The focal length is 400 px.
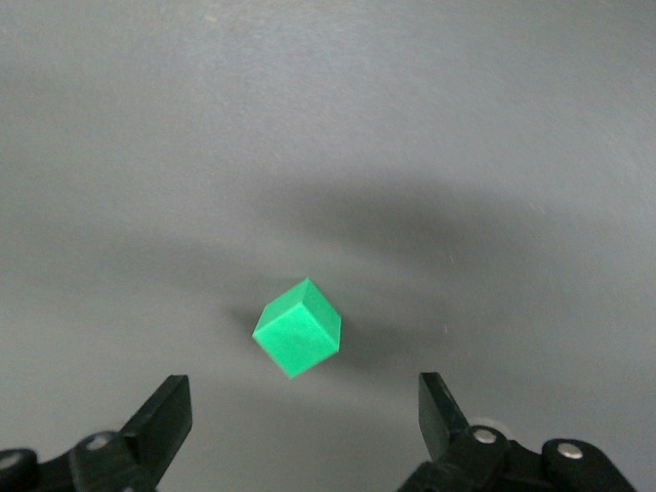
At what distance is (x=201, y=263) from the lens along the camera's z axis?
241 mm

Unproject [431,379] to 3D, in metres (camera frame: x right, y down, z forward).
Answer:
(0.036, 0.046, 0.141)

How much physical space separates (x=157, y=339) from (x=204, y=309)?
0.135ft

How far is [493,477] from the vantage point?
0.092 metres

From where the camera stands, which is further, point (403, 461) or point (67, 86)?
point (403, 461)

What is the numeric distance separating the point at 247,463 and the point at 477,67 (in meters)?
0.286

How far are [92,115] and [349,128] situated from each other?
138mm

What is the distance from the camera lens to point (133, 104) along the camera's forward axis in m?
0.210

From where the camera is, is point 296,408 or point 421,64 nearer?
point 421,64

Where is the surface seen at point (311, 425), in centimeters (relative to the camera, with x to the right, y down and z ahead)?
(-1.4, 11.8, 26.7)

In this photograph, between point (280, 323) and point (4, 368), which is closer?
point (280, 323)

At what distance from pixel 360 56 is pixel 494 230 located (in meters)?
0.117

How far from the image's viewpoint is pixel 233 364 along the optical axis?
0.258m

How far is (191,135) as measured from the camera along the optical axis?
218 millimetres

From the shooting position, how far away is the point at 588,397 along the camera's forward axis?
246 millimetres

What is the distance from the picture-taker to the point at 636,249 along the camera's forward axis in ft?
0.713

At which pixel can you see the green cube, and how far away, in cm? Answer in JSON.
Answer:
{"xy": [296, 328], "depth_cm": 21.4}

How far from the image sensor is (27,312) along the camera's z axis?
25.1cm
